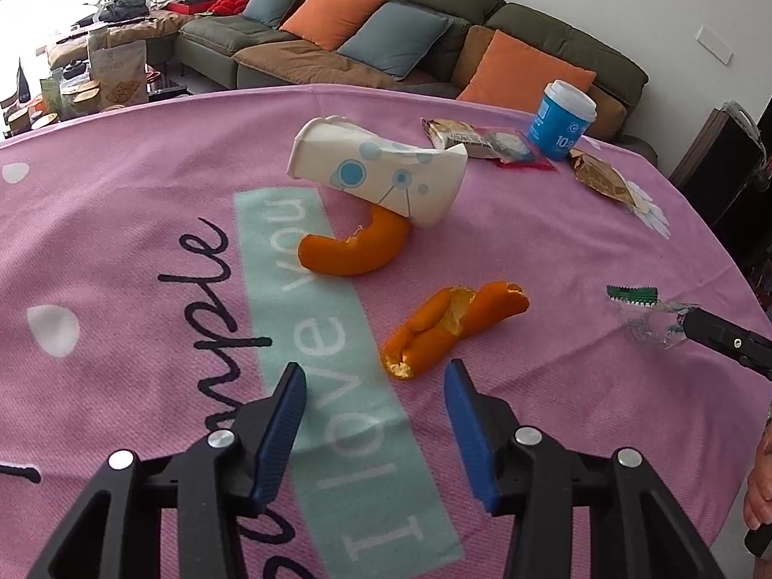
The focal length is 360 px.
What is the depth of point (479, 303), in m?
0.14
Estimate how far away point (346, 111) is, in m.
0.24
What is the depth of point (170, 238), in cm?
14.0
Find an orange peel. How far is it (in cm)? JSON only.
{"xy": [456, 314], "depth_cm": 14.4}
